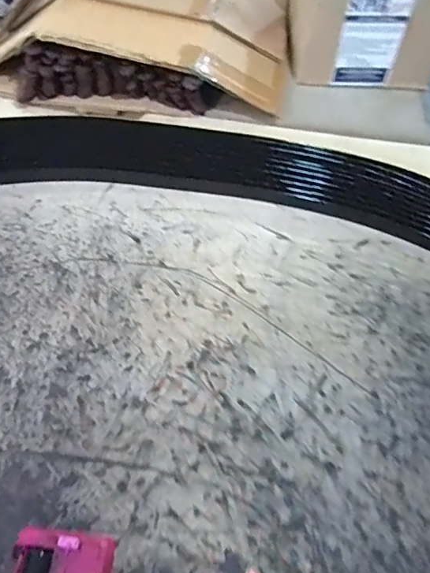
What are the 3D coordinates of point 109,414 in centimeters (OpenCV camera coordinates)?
(-15.3, 18.4, 69.5)

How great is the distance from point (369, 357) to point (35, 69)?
91.4 centimetres

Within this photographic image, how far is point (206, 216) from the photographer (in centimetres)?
93.1

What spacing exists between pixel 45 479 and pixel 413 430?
518 mm

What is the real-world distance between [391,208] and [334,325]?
1.040ft

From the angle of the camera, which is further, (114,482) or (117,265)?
(117,265)

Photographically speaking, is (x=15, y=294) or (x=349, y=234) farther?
(x=349, y=234)

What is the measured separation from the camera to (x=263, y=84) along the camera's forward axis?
44.46 inches

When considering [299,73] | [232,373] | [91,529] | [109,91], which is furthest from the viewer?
[299,73]

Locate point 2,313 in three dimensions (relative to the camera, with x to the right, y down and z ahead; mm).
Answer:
(-347, 43, 770)

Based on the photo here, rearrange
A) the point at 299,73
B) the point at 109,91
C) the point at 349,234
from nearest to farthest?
the point at 349,234 → the point at 109,91 → the point at 299,73

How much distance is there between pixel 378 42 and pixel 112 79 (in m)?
0.64

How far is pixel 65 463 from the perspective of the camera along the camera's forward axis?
0.65m

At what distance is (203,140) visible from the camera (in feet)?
3.35

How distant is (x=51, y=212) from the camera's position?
897 mm

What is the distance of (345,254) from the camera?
2.950ft

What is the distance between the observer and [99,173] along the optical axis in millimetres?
956

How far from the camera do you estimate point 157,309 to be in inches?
31.51

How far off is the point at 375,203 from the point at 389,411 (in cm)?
43.9

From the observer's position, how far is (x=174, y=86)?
3.500 ft

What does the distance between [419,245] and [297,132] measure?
379 millimetres

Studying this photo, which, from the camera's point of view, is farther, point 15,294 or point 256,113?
point 256,113

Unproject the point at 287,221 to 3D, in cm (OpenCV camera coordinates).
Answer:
(14.1, -12.9, 93.5)
